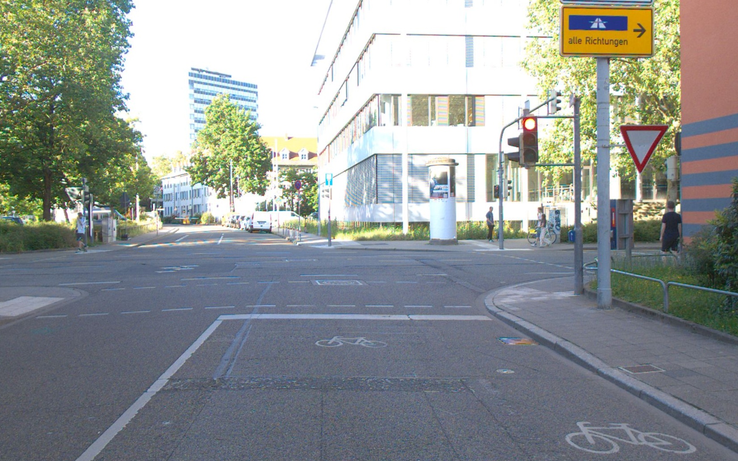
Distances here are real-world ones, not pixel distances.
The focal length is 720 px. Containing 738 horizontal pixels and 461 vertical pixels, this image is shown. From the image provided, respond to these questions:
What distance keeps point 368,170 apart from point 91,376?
4399cm

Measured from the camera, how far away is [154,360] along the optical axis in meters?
7.98

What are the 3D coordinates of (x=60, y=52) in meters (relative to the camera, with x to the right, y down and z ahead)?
(-13.87, -7.64, 32.07)

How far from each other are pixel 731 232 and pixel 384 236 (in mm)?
31640

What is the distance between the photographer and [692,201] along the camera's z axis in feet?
56.2

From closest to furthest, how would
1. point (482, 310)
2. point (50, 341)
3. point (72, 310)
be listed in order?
point (50, 341), point (482, 310), point (72, 310)

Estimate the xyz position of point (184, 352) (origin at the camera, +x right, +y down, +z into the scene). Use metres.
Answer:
(-2.12, 1.35, 8.30)

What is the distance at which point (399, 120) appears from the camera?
4736 cm

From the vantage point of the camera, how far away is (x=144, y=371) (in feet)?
24.4

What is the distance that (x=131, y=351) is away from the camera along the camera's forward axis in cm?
859

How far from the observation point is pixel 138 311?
40.6 feet

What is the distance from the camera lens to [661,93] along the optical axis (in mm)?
31481

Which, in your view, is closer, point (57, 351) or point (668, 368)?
point (668, 368)

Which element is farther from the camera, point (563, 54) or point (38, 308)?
point (38, 308)

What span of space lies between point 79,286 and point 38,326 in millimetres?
6569

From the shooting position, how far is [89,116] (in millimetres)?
43187

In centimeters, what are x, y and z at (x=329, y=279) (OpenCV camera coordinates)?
(-95, 111, 1730)

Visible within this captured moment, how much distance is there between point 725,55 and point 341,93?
52339mm

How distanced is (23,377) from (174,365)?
151 centimetres

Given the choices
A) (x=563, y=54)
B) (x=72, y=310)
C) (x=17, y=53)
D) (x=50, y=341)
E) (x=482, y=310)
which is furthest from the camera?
(x=17, y=53)

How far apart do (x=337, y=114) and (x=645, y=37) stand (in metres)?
61.4

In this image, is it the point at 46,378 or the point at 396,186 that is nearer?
the point at 46,378

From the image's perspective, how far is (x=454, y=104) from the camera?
53.3 metres
